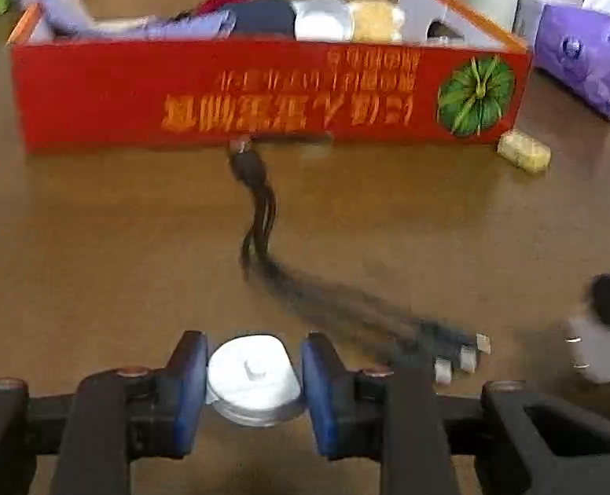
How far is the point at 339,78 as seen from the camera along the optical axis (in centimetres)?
33.1

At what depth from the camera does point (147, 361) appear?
0.692ft

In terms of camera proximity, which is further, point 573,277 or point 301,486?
point 573,277

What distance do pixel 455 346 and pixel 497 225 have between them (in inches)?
4.23

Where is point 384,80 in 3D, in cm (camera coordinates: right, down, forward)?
(4.8, -9.9, 33.8)

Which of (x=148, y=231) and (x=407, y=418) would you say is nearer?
(x=407, y=418)

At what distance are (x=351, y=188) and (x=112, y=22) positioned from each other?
30.3 cm

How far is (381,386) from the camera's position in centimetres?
10.2

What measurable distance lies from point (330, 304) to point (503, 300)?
82 millimetres

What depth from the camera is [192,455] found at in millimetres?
182

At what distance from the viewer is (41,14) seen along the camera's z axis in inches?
13.11

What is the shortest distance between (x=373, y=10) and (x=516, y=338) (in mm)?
291

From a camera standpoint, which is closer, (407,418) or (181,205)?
(407,418)

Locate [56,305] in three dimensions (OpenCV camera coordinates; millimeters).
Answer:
(-102, 25, 227)

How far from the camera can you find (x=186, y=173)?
0.317 meters

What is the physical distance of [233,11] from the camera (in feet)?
1.349

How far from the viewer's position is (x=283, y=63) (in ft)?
1.038

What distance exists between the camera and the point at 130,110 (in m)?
0.314

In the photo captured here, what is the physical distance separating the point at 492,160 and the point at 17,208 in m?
0.289

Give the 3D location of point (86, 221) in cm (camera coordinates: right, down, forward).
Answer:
(-10.7, -1.2, 27.4)

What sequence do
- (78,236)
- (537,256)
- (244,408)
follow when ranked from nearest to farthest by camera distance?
(244,408) < (78,236) < (537,256)

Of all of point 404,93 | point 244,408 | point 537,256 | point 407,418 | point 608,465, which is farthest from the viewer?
point 404,93

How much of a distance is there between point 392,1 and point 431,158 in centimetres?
24.7
